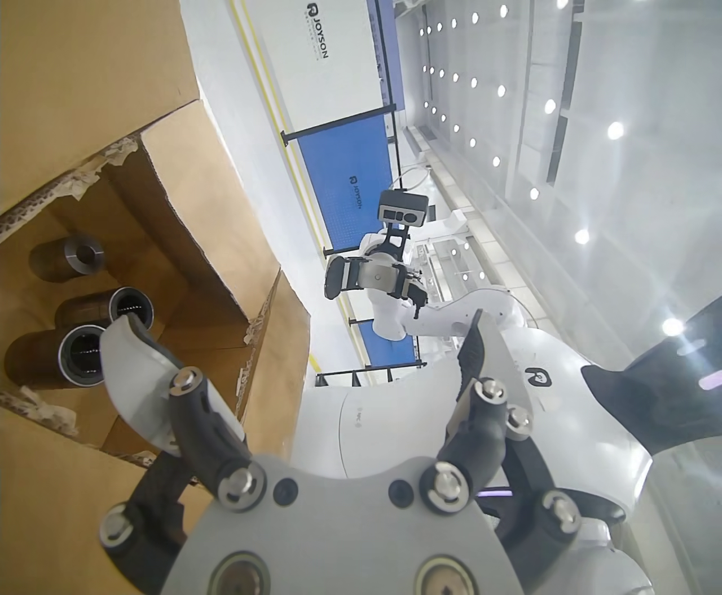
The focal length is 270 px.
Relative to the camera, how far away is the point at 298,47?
2193 mm

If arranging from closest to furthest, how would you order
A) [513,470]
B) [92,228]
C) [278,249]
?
[513,470] < [92,228] < [278,249]

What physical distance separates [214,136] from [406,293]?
29.8cm

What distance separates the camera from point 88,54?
0.428ft

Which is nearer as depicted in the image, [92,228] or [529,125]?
[92,228]

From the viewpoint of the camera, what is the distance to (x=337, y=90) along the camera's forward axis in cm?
240.6

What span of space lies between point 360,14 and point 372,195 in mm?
1538

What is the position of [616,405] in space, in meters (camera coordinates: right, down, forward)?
(0.385, 0.147, 0.355)

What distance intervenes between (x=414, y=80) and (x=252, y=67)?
5341 mm

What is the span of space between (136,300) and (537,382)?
50.0cm

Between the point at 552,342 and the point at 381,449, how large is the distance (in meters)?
0.34

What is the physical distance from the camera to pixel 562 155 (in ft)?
13.97

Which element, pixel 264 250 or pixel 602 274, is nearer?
pixel 264 250

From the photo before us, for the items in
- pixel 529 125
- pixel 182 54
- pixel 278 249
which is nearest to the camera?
pixel 182 54

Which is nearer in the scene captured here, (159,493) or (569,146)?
(159,493)

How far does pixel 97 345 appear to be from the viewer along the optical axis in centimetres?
22.7

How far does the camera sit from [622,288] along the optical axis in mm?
3803

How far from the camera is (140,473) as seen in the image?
15.7 centimetres

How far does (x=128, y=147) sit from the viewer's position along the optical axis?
0.595 ft

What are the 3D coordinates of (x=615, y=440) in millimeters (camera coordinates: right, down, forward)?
(357, 183, 328)

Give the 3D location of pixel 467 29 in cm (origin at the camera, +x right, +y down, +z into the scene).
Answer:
(251.6, -563.7, 512.1)

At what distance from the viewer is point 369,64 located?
88.36 inches

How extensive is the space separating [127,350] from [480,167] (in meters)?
7.58
